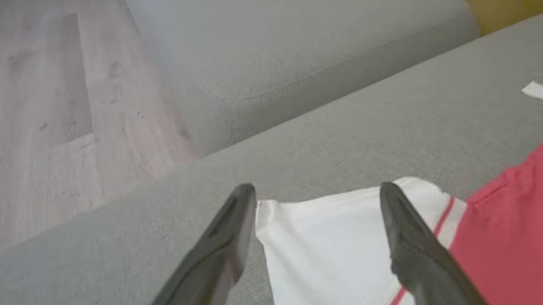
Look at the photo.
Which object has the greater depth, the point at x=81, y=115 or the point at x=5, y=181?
point at x=81, y=115
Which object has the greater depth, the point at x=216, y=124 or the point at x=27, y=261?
point at x=216, y=124
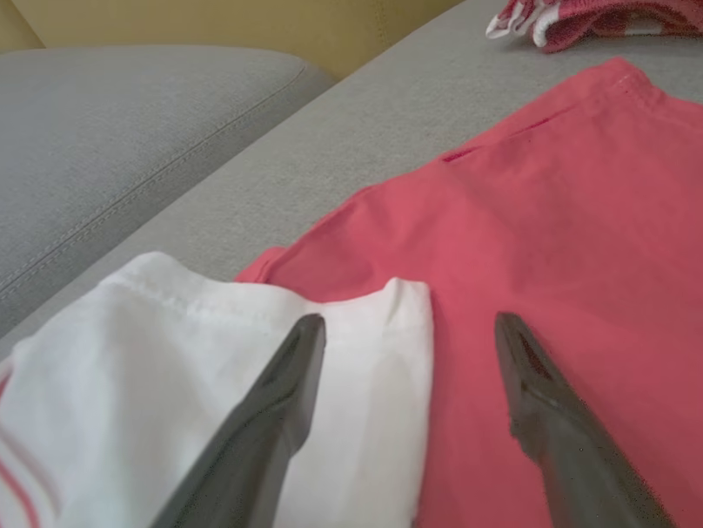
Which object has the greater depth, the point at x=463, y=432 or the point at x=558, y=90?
point at x=558, y=90
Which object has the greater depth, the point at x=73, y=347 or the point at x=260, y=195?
point at x=260, y=195
